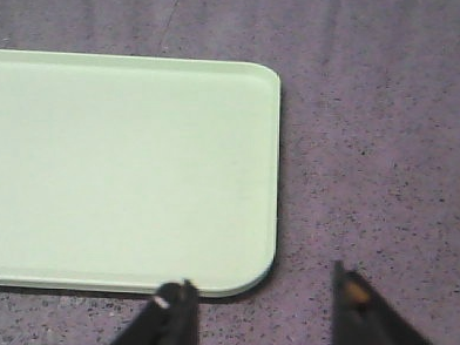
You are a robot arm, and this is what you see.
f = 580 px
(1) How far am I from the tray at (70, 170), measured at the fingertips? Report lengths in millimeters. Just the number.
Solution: 325
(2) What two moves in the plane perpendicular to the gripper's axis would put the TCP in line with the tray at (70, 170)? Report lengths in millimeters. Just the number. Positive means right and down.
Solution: (-133, 80)
